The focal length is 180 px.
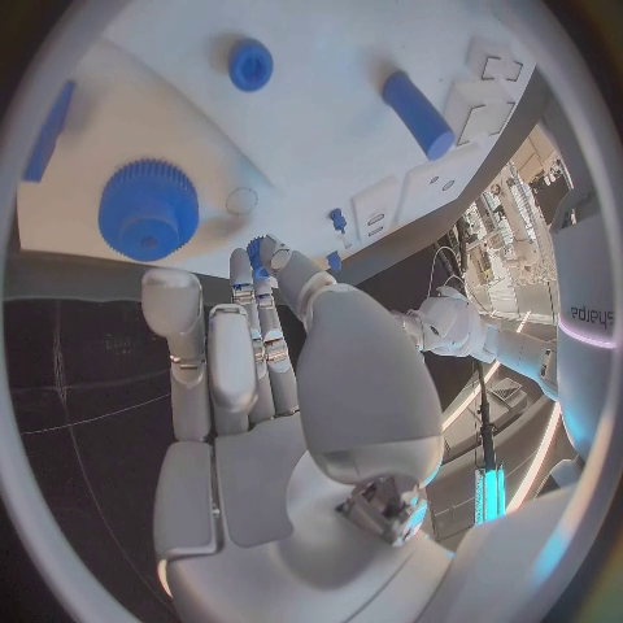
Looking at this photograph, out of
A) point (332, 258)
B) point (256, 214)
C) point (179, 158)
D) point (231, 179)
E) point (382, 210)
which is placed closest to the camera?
point (179, 158)

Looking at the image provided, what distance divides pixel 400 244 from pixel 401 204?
0.253m

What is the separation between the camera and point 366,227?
22.2 cm

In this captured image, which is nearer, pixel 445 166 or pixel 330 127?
pixel 330 127

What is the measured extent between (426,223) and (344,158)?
1.108 ft

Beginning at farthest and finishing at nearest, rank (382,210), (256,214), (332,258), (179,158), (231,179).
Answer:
(332,258)
(382,210)
(256,214)
(231,179)
(179,158)

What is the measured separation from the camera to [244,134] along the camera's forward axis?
0.061m

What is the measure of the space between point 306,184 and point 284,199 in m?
0.020

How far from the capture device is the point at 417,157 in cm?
12.7

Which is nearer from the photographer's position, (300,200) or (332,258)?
(300,200)

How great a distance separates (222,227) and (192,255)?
4.0 cm

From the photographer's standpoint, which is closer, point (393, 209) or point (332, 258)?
point (393, 209)

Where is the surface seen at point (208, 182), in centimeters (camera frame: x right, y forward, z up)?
(-6.0, 8.6, 6.3)

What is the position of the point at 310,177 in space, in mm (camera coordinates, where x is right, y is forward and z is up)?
(3, 113, 78)

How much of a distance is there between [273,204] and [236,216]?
30mm

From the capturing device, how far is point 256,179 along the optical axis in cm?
10.2

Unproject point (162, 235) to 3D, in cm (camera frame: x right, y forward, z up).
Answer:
(-7.9, 7.3, 3.3)

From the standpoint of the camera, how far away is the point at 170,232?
76mm

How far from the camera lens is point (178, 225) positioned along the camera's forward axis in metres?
0.083

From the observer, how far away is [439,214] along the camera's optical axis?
0.298 meters

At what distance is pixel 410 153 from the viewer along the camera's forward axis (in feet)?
0.393

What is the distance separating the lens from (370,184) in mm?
151

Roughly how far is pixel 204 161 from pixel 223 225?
5.6 centimetres
